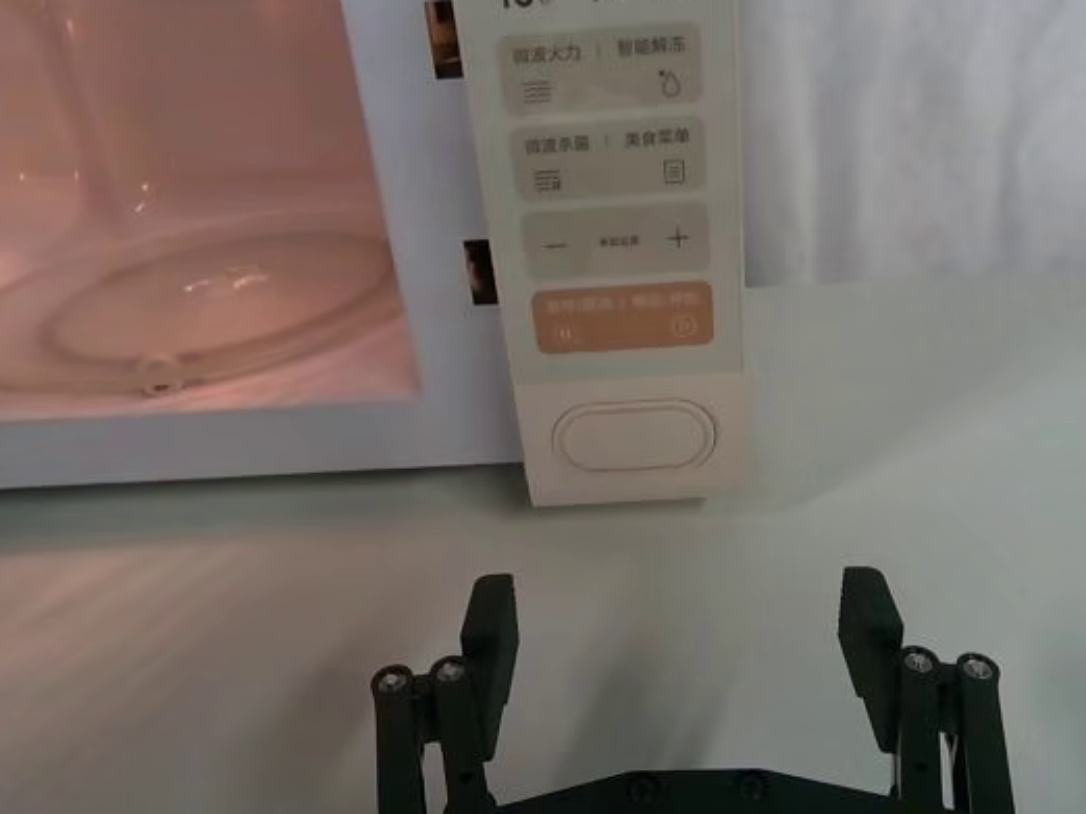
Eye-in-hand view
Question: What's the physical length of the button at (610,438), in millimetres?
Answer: 58

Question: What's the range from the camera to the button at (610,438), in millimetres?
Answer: 292

